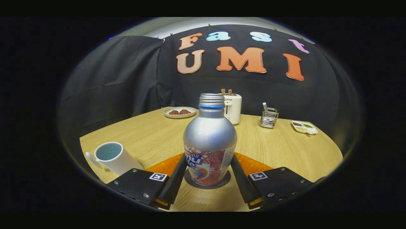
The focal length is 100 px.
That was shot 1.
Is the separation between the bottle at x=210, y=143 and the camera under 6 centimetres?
no
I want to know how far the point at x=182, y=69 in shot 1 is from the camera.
around 77.1 centimetres
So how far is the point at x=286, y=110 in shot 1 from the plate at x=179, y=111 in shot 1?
around 72.5 centimetres
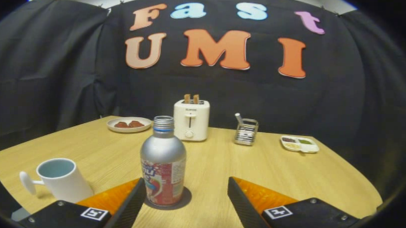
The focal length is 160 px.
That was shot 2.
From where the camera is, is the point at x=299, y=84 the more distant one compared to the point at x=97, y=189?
yes
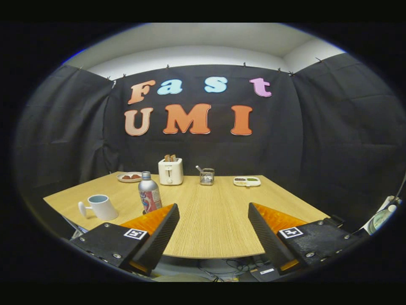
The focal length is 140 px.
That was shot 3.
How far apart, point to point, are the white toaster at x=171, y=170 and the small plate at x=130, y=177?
around 32.7 centimetres
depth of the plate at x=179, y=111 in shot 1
around 62.5 centimetres
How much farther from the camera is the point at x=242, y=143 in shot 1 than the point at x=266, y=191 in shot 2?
21.5 centimetres
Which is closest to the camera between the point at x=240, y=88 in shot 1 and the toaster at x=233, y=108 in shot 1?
the toaster at x=233, y=108 in shot 1
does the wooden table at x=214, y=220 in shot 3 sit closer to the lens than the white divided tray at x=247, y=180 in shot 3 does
yes
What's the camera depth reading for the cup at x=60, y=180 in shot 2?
around 14.4 centimetres
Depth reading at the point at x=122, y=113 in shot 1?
around 73.4 centimetres
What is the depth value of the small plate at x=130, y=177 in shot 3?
around 81.7 centimetres
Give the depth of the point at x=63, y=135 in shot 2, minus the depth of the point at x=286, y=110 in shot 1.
-9.4 centimetres
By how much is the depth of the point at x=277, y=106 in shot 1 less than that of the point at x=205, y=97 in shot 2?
24.6 centimetres
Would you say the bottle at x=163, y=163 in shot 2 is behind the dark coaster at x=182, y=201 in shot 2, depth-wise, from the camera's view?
no
